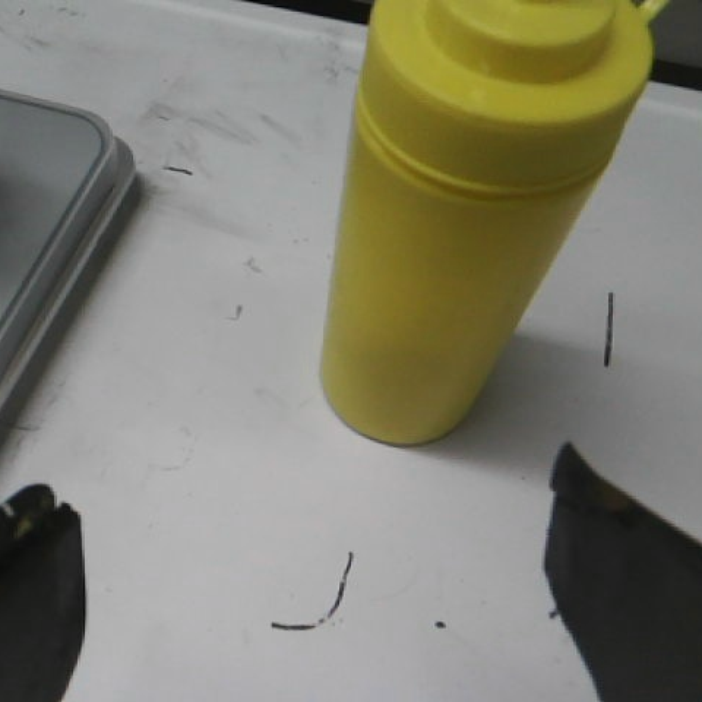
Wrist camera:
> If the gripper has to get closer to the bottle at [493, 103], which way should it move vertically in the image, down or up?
Up
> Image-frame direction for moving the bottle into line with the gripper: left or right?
Left
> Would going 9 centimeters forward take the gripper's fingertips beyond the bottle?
Yes
